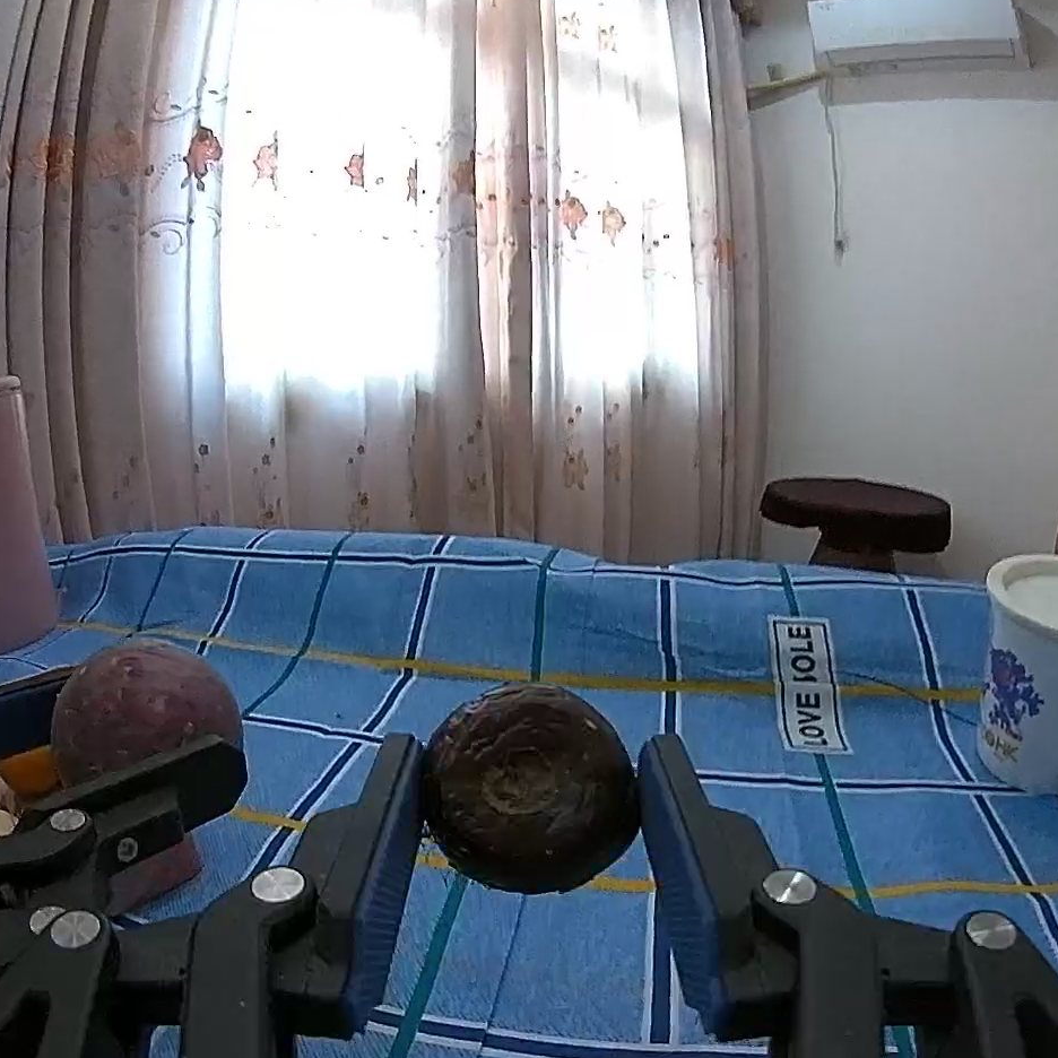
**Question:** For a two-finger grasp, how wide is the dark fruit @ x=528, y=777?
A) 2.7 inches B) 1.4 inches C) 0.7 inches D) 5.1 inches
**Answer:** B) 1.4 inches

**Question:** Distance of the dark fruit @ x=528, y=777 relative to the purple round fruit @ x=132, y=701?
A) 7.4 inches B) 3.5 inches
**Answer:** B) 3.5 inches

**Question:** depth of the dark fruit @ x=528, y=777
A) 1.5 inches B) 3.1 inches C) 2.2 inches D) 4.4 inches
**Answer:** D) 4.4 inches

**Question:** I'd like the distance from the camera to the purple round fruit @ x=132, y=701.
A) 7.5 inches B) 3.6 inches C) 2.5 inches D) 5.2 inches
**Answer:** D) 5.2 inches

